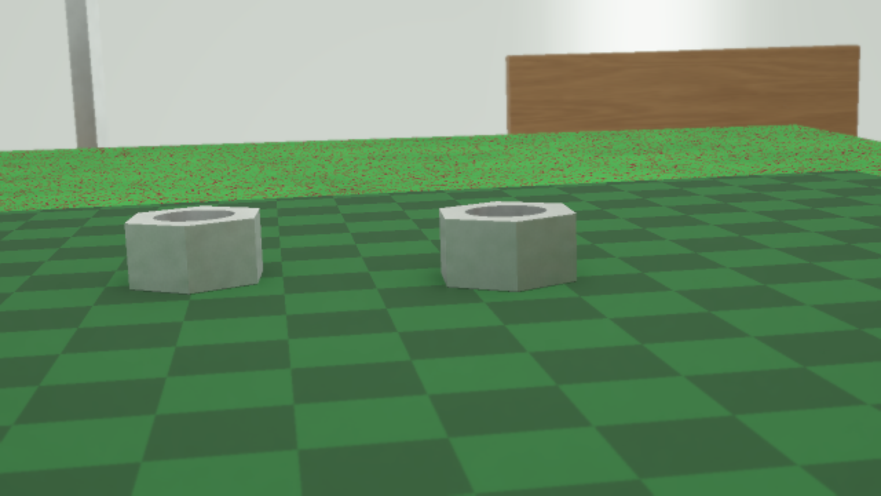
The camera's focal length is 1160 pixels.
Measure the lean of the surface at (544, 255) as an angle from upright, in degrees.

0

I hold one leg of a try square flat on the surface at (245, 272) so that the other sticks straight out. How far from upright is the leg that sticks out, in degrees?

90

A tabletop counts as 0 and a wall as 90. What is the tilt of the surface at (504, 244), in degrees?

90

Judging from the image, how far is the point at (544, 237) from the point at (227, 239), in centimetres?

9.4

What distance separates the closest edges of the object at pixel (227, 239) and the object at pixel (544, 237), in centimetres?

5.6

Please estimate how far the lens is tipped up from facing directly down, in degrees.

80

